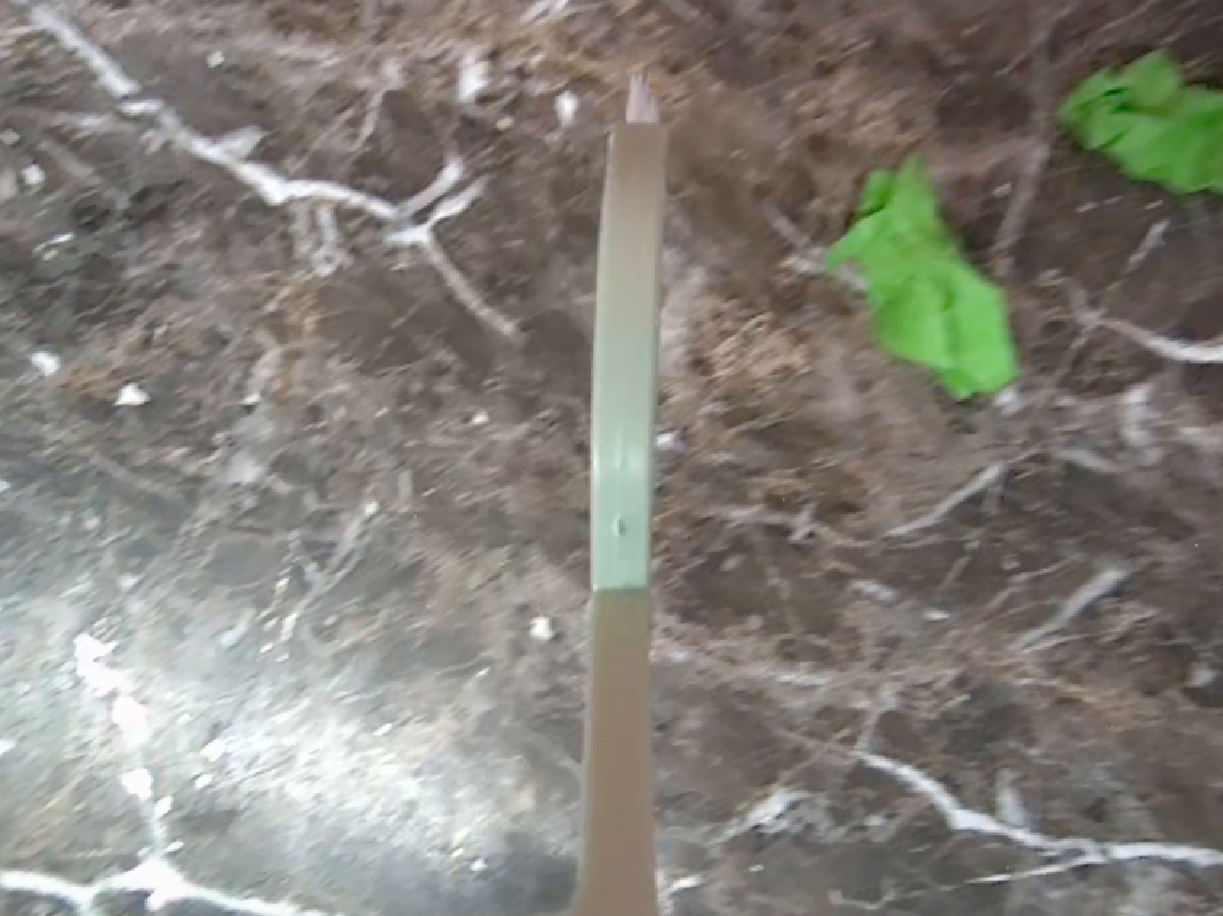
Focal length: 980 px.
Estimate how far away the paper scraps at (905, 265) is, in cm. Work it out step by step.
Actual size ≈ 7.1 cm
Edges: (861, 193), (985, 396)
Apparent size = √((985 - 861)² + (396 - 193)²) = 238 px
Distance from the camera = focal length × actual size / apparent size = 980 × 7.1 / 238 = 29.2 cm
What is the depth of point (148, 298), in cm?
31.2
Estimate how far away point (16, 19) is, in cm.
30.3
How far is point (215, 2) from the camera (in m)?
0.30
